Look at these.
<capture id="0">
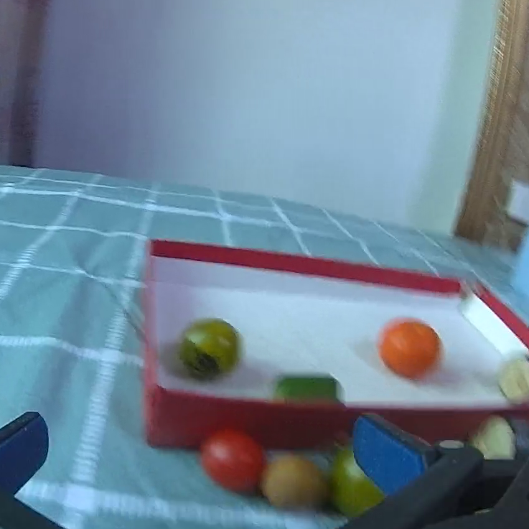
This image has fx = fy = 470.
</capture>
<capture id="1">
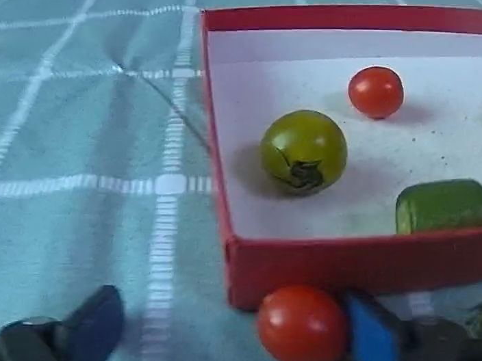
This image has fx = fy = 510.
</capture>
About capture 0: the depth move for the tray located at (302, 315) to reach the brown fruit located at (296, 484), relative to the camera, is closer
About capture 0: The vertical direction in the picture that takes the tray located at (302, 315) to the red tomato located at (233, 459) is down.
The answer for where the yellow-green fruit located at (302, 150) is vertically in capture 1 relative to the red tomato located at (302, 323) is up.
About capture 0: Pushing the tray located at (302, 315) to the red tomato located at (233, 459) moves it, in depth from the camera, closer
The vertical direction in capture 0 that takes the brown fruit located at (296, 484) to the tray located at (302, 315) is up.
